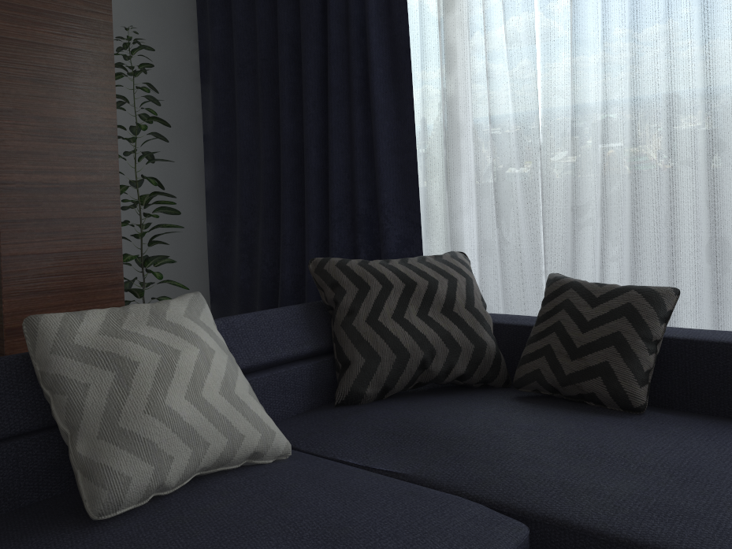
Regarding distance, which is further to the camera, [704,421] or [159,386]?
[704,421]

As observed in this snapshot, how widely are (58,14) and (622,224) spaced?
228 cm

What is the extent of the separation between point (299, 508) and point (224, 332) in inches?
28.2

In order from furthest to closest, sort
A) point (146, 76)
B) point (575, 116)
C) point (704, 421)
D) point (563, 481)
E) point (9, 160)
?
1. point (146, 76)
2. point (575, 116)
3. point (9, 160)
4. point (704, 421)
5. point (563, 481)

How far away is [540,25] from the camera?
9.23ft

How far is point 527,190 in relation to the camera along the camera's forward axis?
2927 millimetres

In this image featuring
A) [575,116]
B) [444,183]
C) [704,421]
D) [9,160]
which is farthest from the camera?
[444,183]

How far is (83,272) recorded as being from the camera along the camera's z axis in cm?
260

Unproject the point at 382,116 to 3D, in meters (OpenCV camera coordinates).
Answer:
(0.08, -0.76, 3.30)

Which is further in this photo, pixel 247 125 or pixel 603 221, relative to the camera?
pixel 247 125

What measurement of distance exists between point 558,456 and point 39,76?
2.13 meters

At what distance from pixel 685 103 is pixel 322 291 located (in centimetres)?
150

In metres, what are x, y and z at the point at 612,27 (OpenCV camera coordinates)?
(0.96, -0.96, 2.64)

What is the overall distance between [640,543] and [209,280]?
3.41 meters

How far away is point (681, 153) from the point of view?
2.52 meters

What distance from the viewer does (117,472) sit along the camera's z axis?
4.47 feet

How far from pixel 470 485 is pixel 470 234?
181 cm

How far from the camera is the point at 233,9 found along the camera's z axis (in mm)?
3897

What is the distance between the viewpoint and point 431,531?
1295 mm

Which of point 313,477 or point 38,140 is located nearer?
point 313,477

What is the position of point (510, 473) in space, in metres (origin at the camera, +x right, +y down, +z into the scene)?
(0.30, 0.42, 1.51)

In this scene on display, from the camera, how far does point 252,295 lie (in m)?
4.08

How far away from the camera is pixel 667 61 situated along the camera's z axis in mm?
2501
